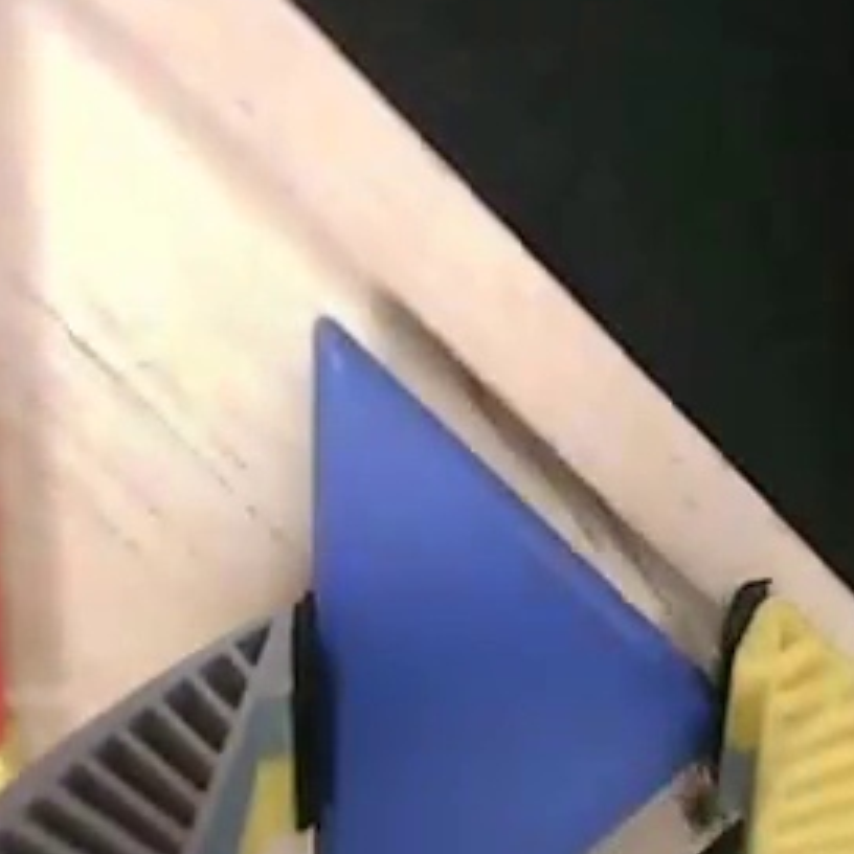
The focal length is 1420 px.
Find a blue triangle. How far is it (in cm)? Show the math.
Location: (507, 717)
Opposite edges: (331, 689), (705, 686)
Apparent span = sqrt((705 - 331)**2 + (689 - 686)**2) = 374 px
Physical span ~ 3.2 cm
Distance = focal length * physical span / apparent span = 1420 * 3.2 / 374 = 12.1 cm
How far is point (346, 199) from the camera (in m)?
0.112
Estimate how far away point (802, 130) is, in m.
0.125
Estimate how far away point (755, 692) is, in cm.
11.4
